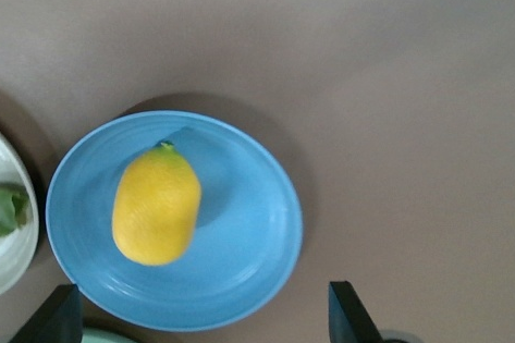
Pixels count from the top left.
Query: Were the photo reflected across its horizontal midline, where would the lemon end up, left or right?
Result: left
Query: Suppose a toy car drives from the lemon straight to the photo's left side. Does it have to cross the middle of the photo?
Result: no
